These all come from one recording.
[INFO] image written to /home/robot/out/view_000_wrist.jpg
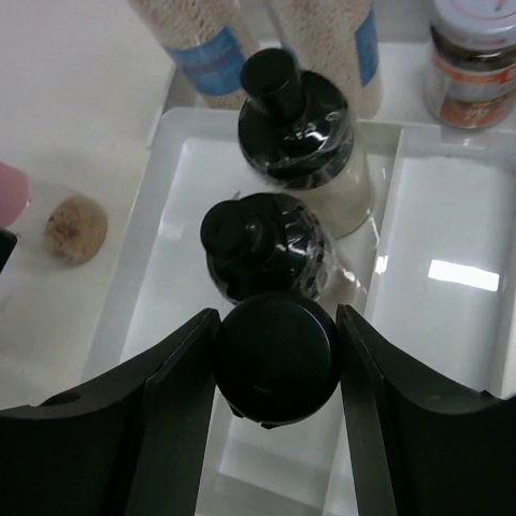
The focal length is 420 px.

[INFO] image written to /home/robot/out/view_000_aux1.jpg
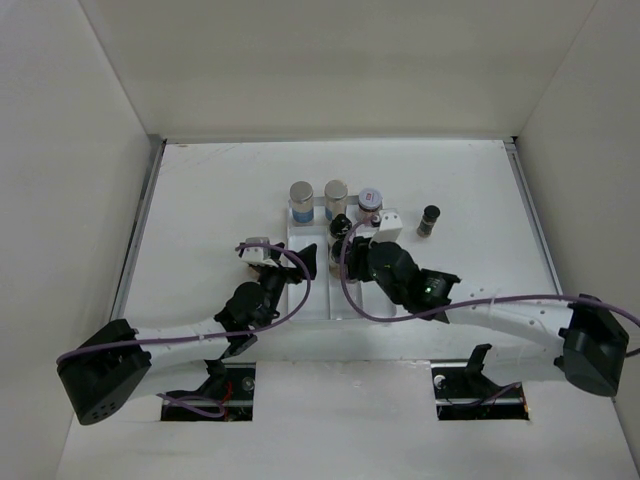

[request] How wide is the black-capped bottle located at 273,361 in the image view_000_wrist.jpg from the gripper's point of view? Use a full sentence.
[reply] To fit around the black-capped bottle located at 273,361 in the image view_000_wrist.jpg, the fingers should spread 0.038m.
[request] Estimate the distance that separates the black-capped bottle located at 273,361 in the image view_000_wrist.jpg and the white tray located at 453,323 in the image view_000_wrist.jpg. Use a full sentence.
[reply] The direct distance between the black-capped bottle located at 273,361 in the image view_000_wrist.jpg and the white tray located at 453,323 in the image view_000_wrist.jpg works out to 0.178m.
